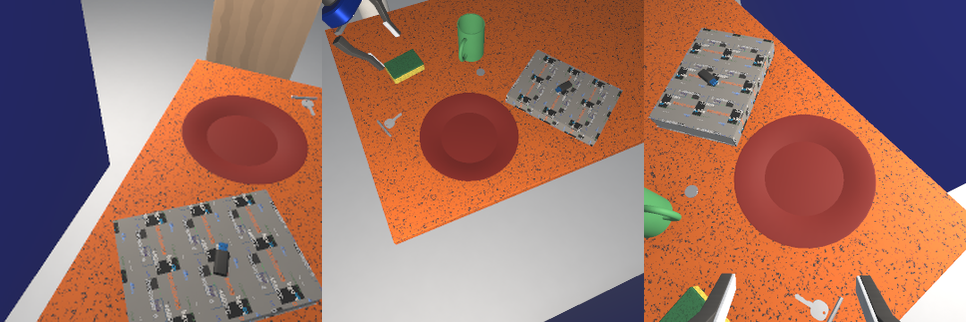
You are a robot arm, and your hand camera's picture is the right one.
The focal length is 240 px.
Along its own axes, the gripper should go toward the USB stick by 6.7 in left and 6.9 in up.
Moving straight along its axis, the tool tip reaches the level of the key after 6.8 in.
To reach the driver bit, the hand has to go right.
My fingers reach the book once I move 5.5 in left, 5.1 in up and 13.3 in forward.
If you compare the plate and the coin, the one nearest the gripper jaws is the plate.
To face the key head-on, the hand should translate 1.2 in right and 6.6 in down.
